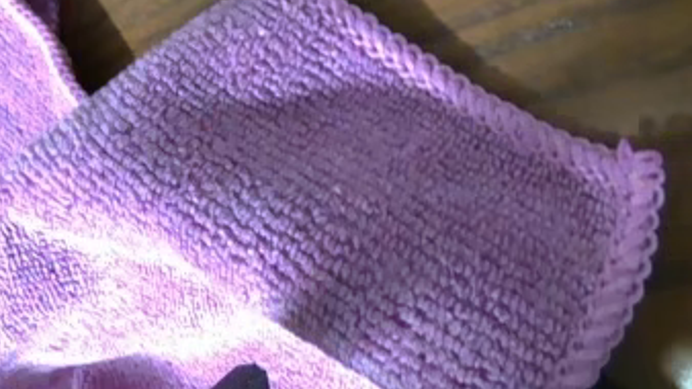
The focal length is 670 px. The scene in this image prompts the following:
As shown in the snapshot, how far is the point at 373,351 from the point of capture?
0.082 metres

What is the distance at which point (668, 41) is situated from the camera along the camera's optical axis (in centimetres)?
7.5

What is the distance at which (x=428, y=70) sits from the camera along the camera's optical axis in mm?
94

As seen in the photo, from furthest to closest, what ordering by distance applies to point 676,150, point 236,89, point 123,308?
point 123,308, point 236,89, point 676,150

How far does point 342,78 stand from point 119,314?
0.217 feet

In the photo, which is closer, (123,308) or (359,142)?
(359,142)

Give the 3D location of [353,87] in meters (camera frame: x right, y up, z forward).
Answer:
(0.001, 0.016, 0.097)

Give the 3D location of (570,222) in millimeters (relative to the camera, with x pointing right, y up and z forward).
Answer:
(28, -3, 81)

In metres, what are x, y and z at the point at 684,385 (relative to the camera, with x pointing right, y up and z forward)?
(0.044, -0.025, 0.083)

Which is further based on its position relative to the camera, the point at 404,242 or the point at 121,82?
the point at 121,82

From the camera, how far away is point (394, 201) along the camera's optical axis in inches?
3.45

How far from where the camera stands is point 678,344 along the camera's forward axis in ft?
0.270

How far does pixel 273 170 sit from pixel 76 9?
0.359ft

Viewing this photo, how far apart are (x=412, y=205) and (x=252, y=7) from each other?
0.138 feet

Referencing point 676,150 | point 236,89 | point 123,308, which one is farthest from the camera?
point 123,308

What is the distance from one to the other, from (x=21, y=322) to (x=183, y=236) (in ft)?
0.179

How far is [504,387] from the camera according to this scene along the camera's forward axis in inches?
3.00

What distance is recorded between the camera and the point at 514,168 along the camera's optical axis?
86mm

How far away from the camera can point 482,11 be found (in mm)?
92

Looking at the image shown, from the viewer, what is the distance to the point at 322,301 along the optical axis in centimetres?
8.5

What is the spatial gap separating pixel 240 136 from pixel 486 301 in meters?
0.043

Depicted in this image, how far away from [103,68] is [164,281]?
2.83 inches

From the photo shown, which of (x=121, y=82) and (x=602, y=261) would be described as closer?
(x=602, y=261)
